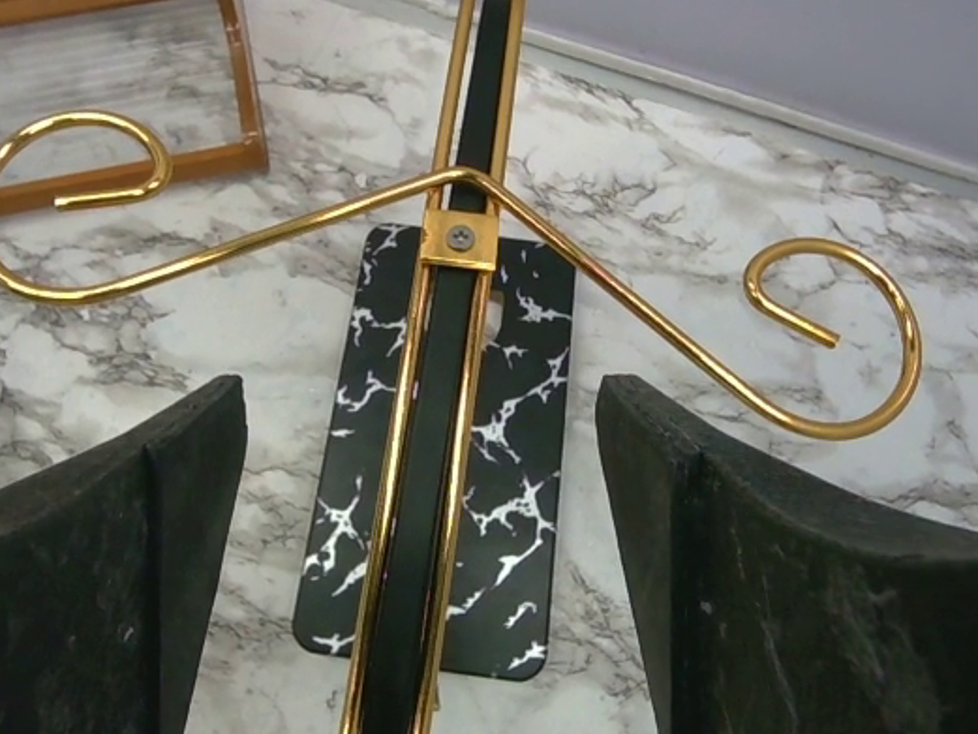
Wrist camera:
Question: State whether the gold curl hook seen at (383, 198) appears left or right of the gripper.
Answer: My answer: left.

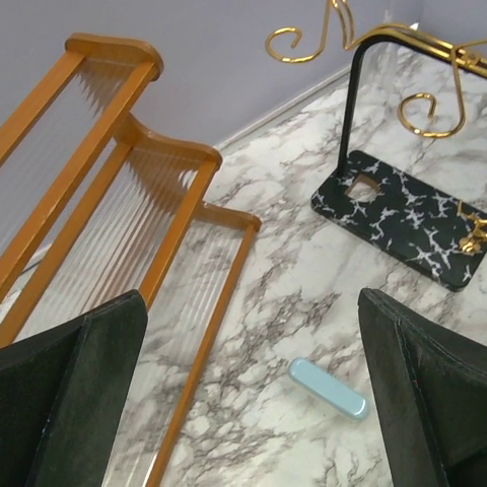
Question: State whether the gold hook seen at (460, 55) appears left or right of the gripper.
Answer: My answer: right.

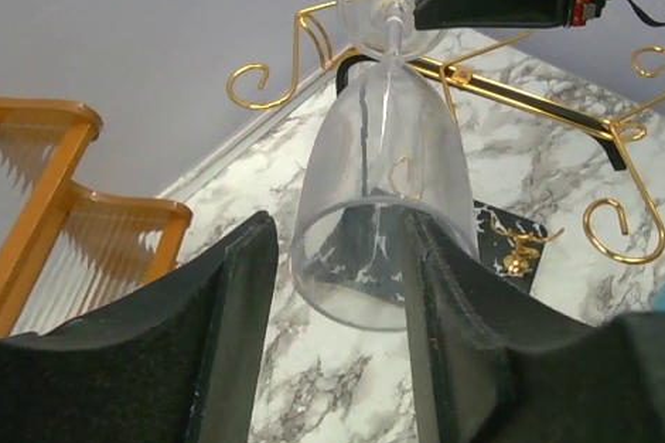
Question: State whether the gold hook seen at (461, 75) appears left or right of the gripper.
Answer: My answer: right.

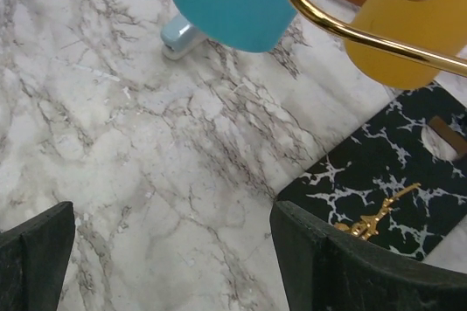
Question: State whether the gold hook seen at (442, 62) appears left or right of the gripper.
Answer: My answer: right.

